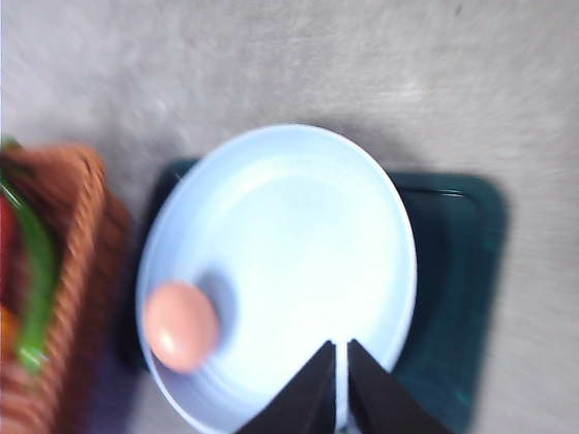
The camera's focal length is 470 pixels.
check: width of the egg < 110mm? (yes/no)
Yes
